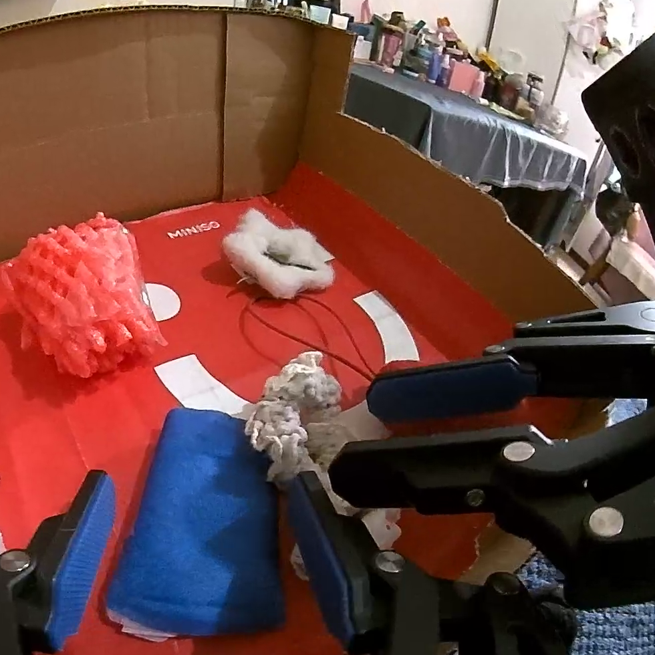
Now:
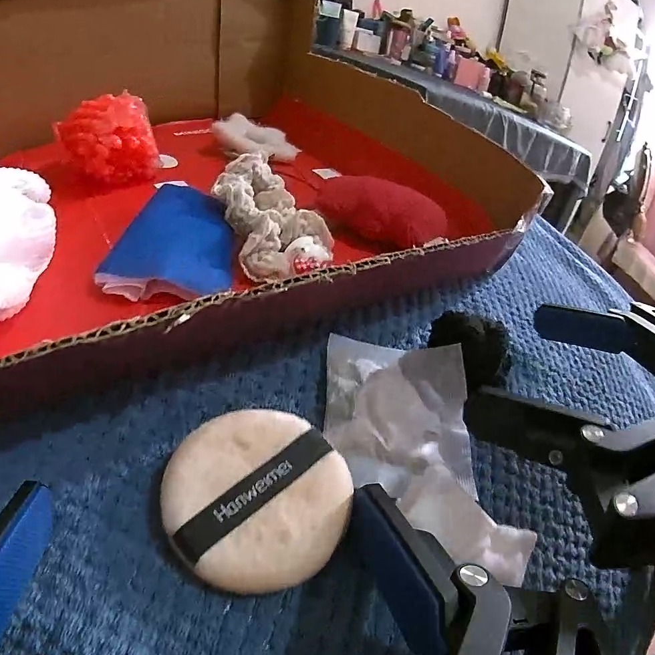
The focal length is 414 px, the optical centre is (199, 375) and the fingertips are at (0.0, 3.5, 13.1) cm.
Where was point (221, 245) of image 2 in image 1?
[267, 533]
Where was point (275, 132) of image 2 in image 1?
[302, 234]
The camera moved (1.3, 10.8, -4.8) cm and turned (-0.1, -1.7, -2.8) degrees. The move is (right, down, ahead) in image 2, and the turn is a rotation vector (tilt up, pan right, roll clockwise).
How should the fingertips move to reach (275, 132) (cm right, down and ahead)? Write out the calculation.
Match in image 1: (302, 234)
Lens distortion: too large to triangulate
Depth ≈ 27.2 cm
Right of the camera ≈ 5.8 cm
Down from the camera ≈ -18.6 cm
From the fingertips = (right, down, depth) − fingertips = (5.8, -18.6, 27.2) − (0.0, 3.5, 13.1) = (5.8, -22.1, 14.1) cm
Would closing now pinch that exact spot? no
